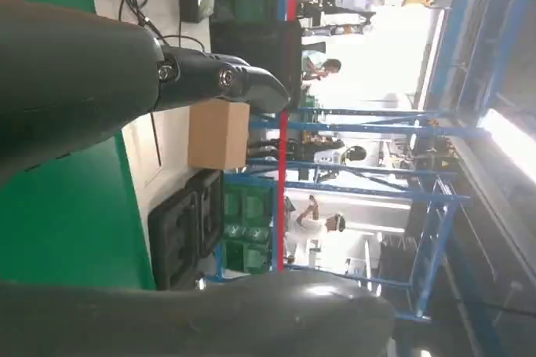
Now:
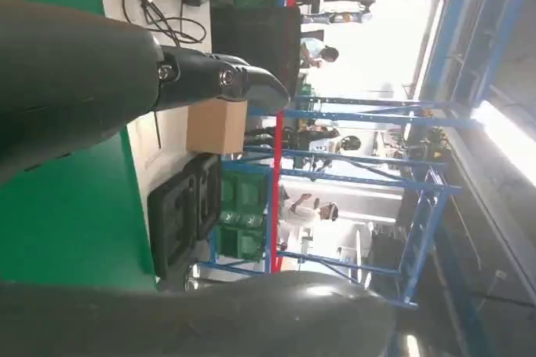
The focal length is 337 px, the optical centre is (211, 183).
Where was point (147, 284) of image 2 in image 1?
hidden
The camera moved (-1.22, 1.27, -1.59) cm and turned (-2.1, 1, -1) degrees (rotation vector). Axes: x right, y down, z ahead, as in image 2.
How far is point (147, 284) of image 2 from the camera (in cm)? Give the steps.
Same point in image 1: hidden, so can't triangulate
Depth ≈ 91.9 cm
